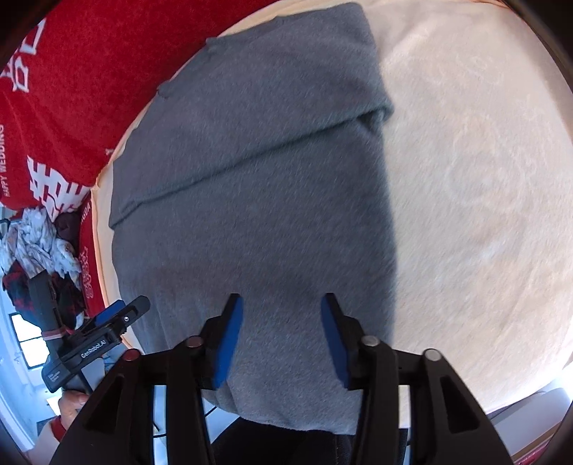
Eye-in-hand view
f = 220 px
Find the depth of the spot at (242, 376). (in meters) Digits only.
0.184
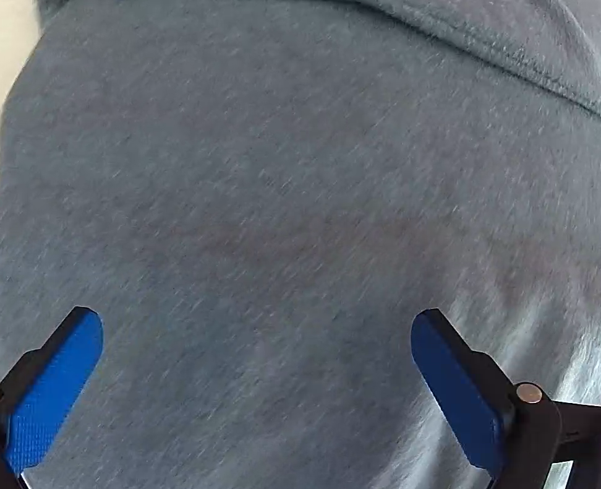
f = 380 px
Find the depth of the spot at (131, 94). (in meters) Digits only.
0.168
